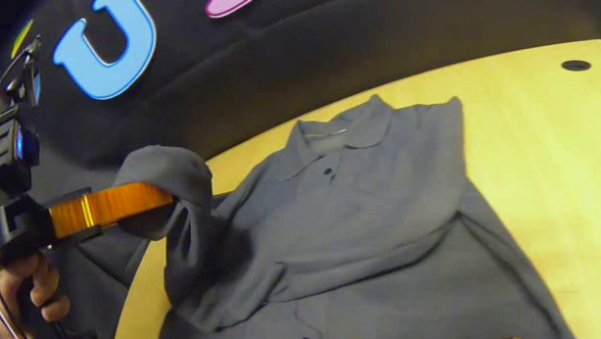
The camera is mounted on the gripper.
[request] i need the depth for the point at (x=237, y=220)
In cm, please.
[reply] About 51.9 centimeters.
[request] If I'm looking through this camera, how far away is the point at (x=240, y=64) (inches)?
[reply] About 23.9 inches from the camera.
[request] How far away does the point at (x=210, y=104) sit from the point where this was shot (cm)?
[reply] Its depth is about 68.5 centimeters.
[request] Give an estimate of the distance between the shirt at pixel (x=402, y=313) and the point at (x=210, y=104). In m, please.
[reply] ~0.623 meters
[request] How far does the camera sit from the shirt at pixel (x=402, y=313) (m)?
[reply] 0.223 meters, roughly.
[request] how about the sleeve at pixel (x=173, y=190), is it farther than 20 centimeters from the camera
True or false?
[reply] true
